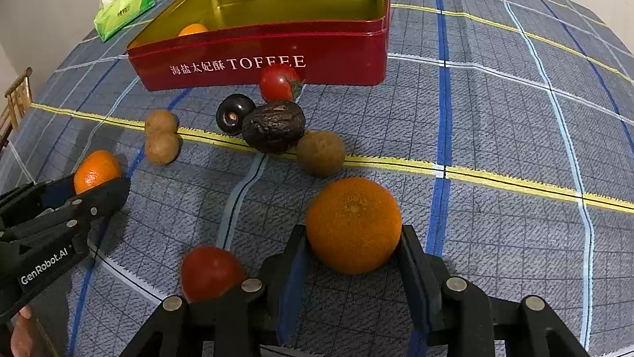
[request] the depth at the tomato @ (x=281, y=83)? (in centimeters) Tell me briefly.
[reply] That's 16.6 cm.
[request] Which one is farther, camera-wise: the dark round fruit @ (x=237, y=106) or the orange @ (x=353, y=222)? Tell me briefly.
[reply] The dark round fruit is the farther one.
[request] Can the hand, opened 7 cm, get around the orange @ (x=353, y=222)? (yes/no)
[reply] Yes
